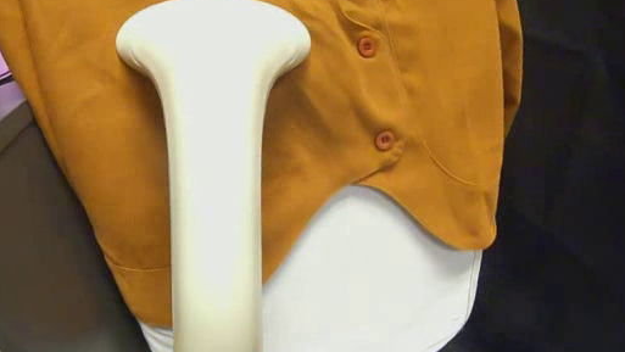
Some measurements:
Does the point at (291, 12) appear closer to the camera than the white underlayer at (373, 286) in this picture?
Yes.
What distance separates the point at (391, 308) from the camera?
It's roughly 37.3 centimeters from the lens.
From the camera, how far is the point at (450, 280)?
39.4 centimeters, roughly.
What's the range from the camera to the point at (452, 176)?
About 33.9 centimeters.
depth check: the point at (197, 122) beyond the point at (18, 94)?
No.
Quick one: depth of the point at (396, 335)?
That's 38.7 centimeters.
